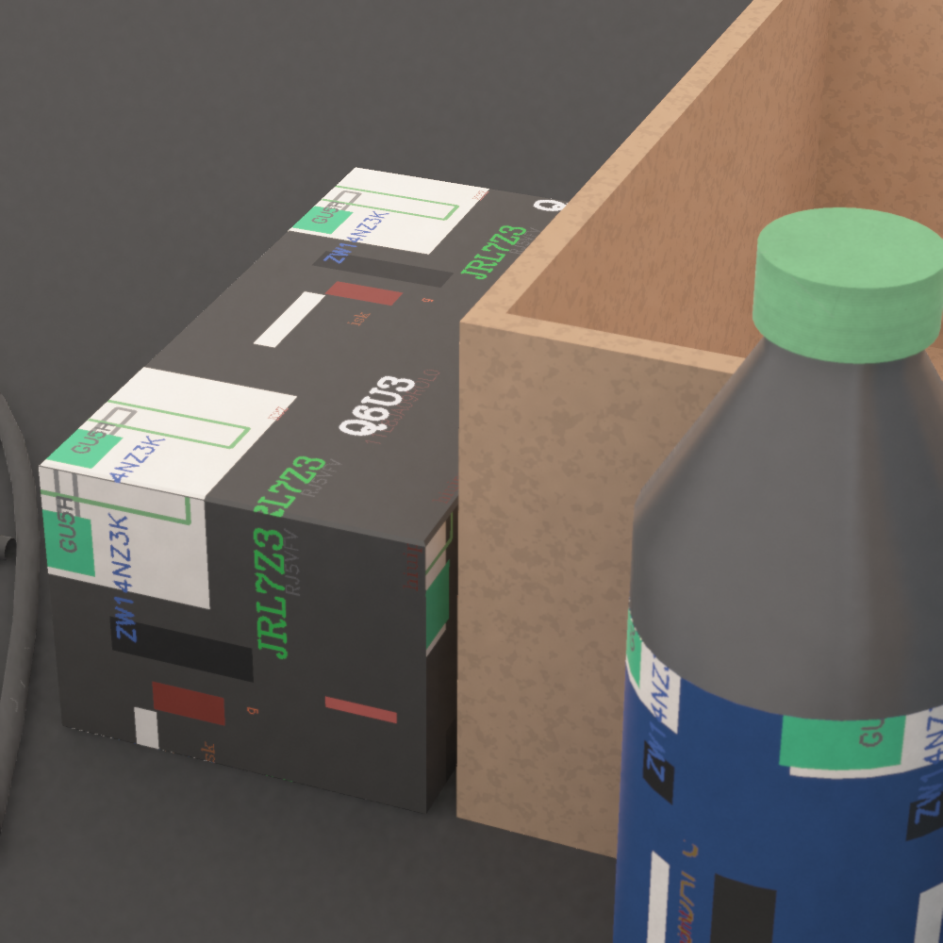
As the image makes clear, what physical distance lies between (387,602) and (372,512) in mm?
19

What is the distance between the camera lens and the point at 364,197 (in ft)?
2.155

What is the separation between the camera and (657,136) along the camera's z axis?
0.564m

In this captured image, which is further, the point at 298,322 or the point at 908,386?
the point at 298,322

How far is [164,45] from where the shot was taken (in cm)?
94.7

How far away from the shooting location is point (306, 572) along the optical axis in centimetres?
52.3

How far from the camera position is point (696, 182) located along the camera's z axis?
1.966ft

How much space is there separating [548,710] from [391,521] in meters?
0.051

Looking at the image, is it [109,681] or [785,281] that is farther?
[109,681]

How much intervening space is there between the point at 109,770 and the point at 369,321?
0.402ft

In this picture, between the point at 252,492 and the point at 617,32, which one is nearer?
the point at 252,492

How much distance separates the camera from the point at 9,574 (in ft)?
2.056

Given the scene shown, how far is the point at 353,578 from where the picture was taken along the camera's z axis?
20.46 inches

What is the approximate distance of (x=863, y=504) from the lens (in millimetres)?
395

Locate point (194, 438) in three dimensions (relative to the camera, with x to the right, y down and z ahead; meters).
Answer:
(-0.060, -0.007, 0.546)

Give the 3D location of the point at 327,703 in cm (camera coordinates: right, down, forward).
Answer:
(-3.1, 5.0, 53.8)

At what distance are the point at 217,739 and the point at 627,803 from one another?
139 mm

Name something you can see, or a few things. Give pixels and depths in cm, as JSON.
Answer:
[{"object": "bottle", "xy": [796, 616], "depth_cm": 39.6}]
